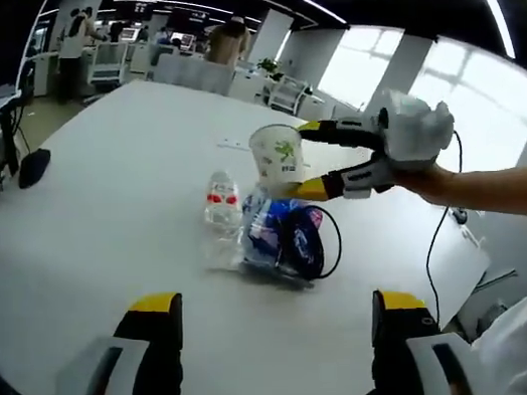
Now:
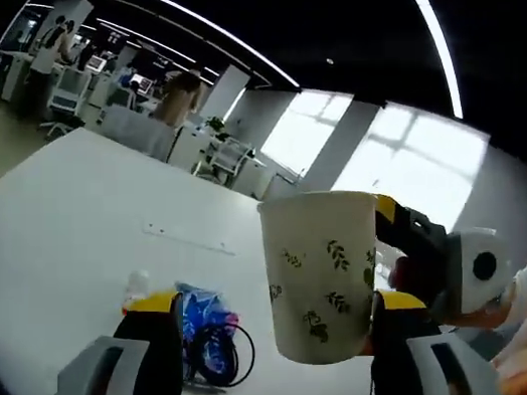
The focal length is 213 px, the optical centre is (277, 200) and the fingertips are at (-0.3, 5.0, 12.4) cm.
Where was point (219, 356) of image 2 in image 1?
[307, 247]
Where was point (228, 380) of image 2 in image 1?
[318, 271]
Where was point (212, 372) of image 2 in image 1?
[304, 262]
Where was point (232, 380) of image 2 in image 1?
[322, 271]
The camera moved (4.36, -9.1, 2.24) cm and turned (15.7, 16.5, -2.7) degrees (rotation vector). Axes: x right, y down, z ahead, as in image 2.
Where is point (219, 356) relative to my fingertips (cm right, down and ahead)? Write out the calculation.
Match in image 1: (307, 247)
Lens distortion: too large to triangulate
Depth ≈ 26.4 cm
Right of the camera ≈ -9.2 cm
Down from the camera ≈ 25.0 cm
From the fingertips = (right, down, depth) − fingertips = (-9.2, 25.0, 26.4) − (-0.3, 5.0, 12.4) = (-8.9, 20.0, 14.0) cm
Between the fingers? no
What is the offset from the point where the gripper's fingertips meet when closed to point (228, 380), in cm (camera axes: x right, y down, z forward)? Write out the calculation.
Match in image 1: (318, 271)
Lens distortion: too large to triangulate
Depth ≈ 22.8 cm
Right of the camera ≈ -7.3 cm
Down from the camera ≈ 27.1 cm
From the fingertips = (right, down, depth) − fingertips = (-7.3, 27.1, 22.8) − (-0.3, 5.0, 12.4) = (-7.0, 22.1, 10.4) cm
Between the fingers? no
